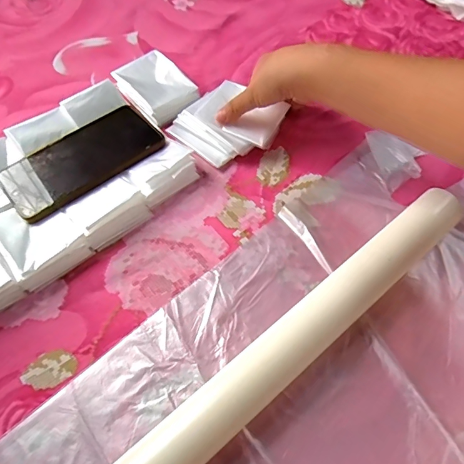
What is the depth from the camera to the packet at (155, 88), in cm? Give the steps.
Opposite edges: (131, 61), (181, 111)
Physical span across the view: about 8.4 cm
Span in the image = sqrt((181 - 131)^2 + (111 - 61)^2) = 71 px
Focal length: about 390 px
Distance = focal length * physical span / span in the image = 390 * 8.4 / 71 = 46.1 cm
